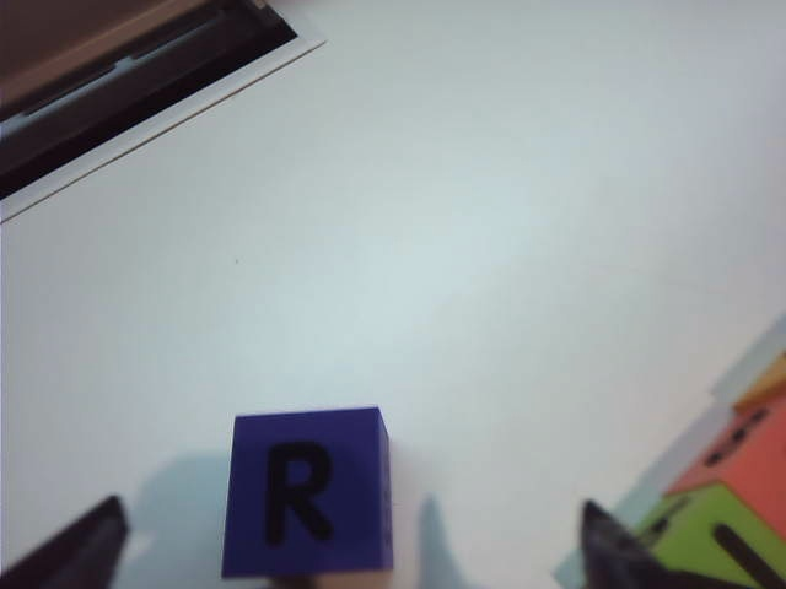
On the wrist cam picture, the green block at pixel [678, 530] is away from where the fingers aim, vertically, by 2.4 inches down.
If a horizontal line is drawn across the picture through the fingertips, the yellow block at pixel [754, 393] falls above it.
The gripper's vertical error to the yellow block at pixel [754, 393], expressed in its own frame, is 2.4 inches down.
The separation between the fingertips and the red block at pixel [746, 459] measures 5.5 inches.
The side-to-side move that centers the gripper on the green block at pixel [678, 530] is 3.5 inches to the right.
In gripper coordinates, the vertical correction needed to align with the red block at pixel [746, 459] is 1.9 inches down.
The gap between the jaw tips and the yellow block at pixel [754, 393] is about 7.6 inches.
